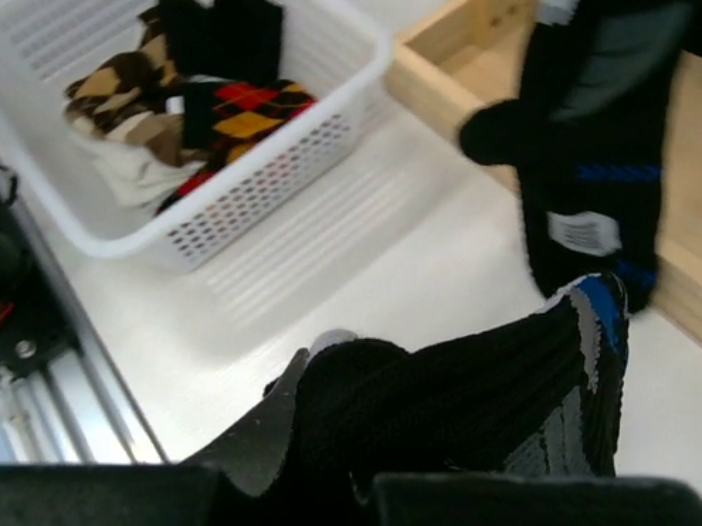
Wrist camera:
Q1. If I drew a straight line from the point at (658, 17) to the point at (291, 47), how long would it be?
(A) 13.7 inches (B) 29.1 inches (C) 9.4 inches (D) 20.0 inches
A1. (A)

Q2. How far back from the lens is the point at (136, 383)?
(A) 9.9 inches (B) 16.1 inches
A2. (B)

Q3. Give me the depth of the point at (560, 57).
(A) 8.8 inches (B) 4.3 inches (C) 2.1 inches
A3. (A)

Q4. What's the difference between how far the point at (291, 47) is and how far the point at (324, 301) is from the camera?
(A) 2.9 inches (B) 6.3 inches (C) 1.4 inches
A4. (A)

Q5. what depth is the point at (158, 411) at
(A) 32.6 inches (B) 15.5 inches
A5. (B)

